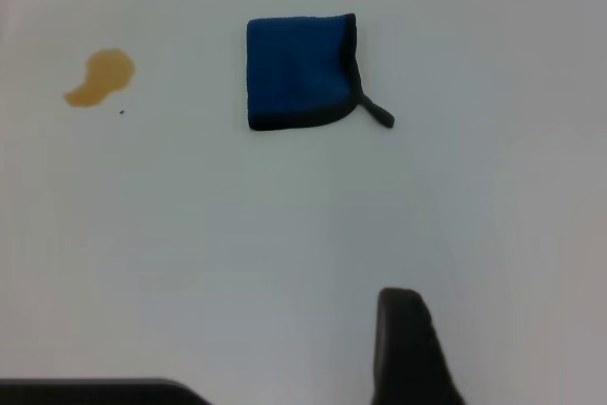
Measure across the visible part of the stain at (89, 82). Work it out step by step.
Actual size ≈ 7.3 cm
Opposite edges: (65, 98), (129, 58)
Size in pixels = √((129 - 65)² + (98 - 58)²) = 75 px
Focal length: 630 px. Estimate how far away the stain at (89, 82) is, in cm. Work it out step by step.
Depth = focal length × actual size / size in pixels = 630 × 7.3 / 75 = 61.3 cm
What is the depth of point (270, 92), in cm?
58.5
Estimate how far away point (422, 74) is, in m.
0.597
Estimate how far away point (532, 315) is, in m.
0.474
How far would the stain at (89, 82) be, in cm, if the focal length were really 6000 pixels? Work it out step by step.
Depth = focal length × actual size / size in pixels = 6000 × 7.3 / 75 = 584.0 cm
